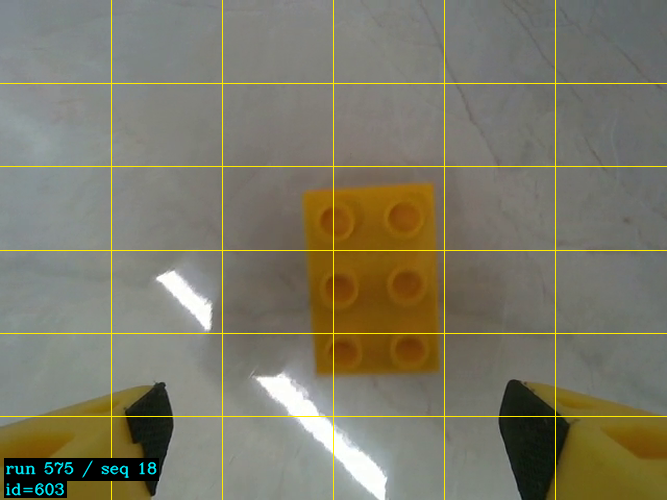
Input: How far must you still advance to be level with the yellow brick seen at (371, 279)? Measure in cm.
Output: 2.0
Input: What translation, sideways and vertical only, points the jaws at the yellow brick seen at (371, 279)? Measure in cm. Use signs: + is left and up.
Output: [-0.9, 2.2]
